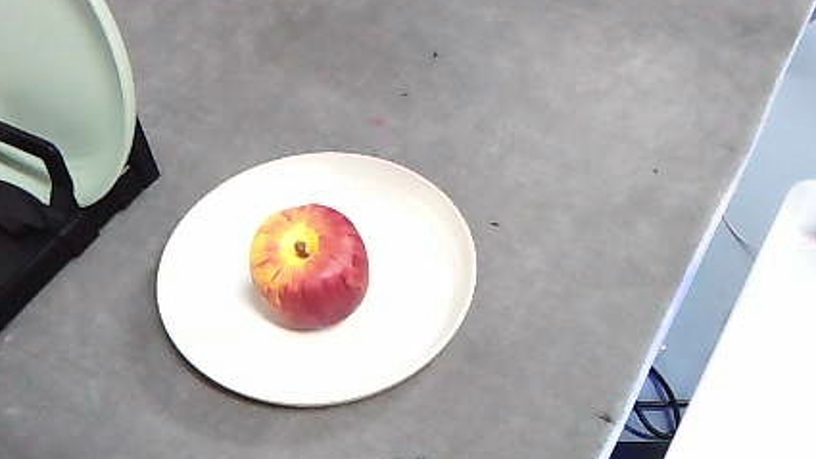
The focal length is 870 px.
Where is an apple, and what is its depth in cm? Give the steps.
Position in the image: (308, 250)
Edge pixels: (309, 204), (309, 327)
Apparent size = 327 - 204 = 123 px
Physical size ≈ 7.3 cm
Distance from the camera = focal length × physical size / apparent size = 870 × 7.3 / 123 = 51.6 cm
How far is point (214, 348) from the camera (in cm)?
53.2
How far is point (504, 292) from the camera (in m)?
0.559
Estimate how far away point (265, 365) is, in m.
0.525
